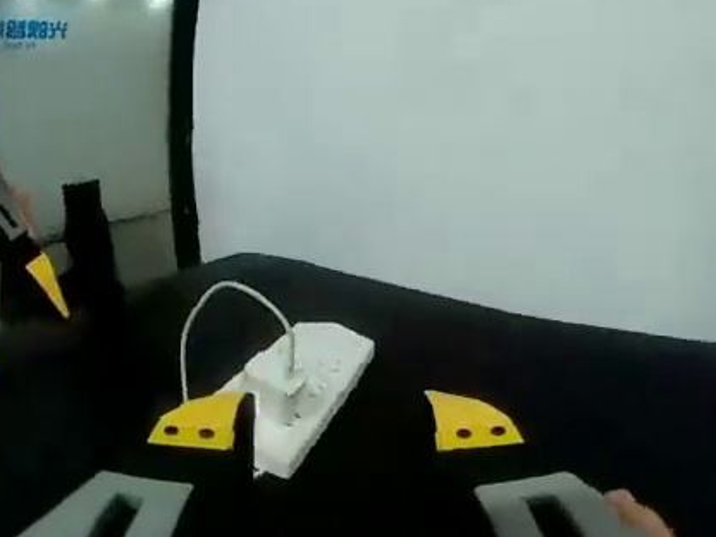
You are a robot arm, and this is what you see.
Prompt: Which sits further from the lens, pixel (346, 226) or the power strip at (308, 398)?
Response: That would be pixel (346, 226).

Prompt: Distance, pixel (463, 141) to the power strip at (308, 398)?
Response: Roughly 42.2 centimeters.

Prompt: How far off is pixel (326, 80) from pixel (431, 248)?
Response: ~35.4 centimeters

